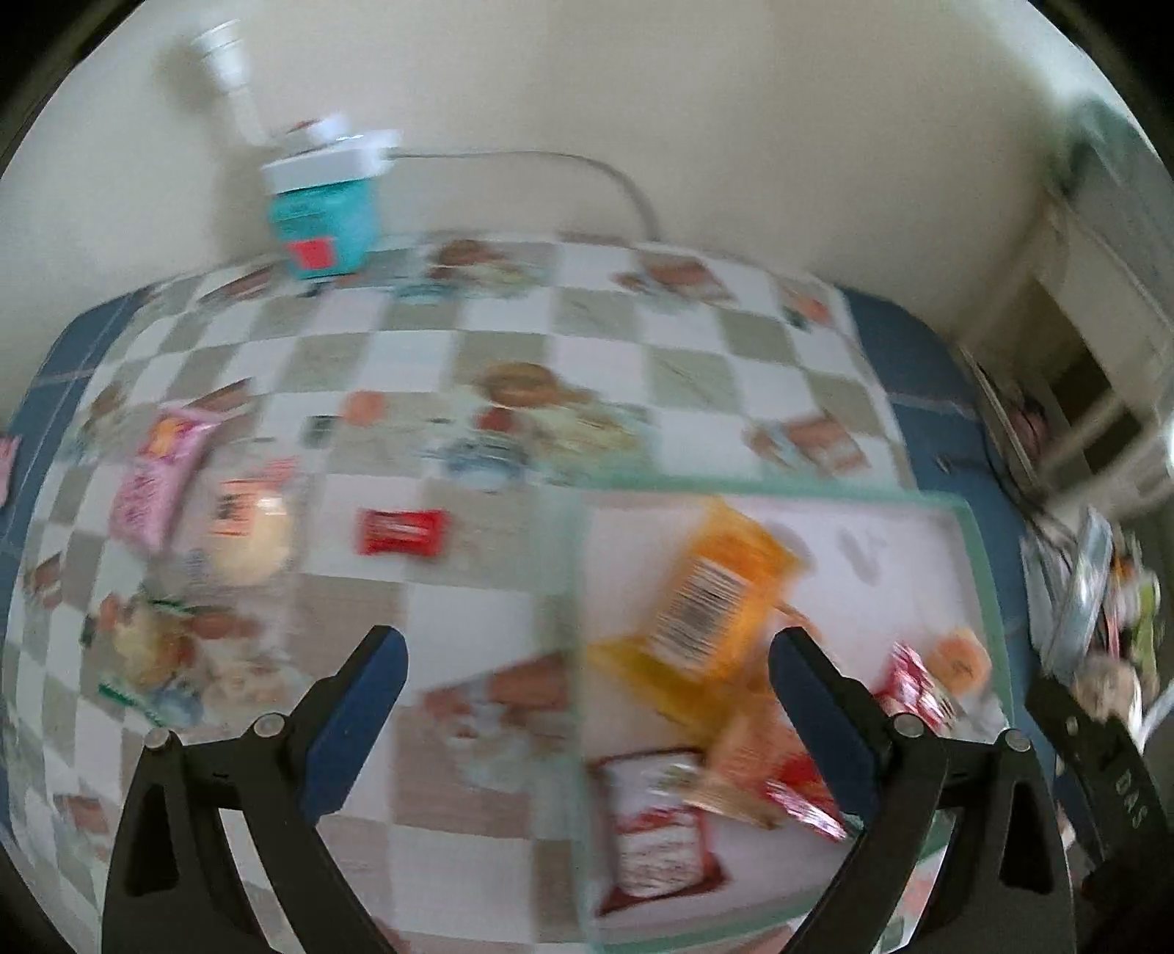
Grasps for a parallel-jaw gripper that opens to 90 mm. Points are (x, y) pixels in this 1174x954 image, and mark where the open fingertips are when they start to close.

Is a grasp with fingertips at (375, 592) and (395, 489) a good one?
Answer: Yes

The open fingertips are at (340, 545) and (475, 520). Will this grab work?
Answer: Yes

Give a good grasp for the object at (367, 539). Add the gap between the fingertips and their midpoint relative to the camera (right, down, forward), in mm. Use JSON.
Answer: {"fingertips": [[402, 576], [408, 500]], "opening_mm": 43, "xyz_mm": [-93, 17, 221]}

